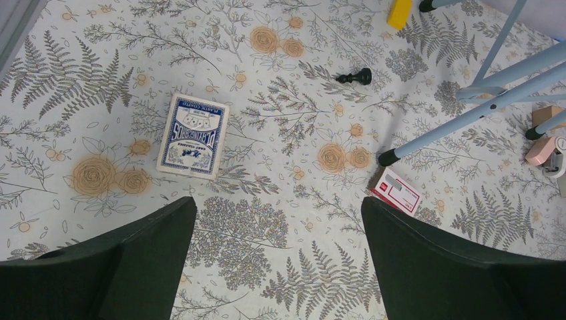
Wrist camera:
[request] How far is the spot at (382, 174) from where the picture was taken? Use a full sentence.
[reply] The depth of the spot at (382, 174) is 15 inches.
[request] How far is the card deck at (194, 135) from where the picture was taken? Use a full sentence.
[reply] The depth of the card deck at (194, 135) is 13 inches.
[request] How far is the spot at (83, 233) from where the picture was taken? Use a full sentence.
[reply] The depth of the spot at (83, 233) is 12 inches.
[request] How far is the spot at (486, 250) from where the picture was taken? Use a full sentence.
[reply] The depth of the spot at (486, 250) is 3 inches.
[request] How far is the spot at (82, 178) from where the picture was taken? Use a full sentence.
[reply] The depth of the spot at (82, 178) is 12 inches.
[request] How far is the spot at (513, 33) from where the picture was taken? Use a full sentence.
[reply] The depth of the spot at (513, 33) is 20 inches.
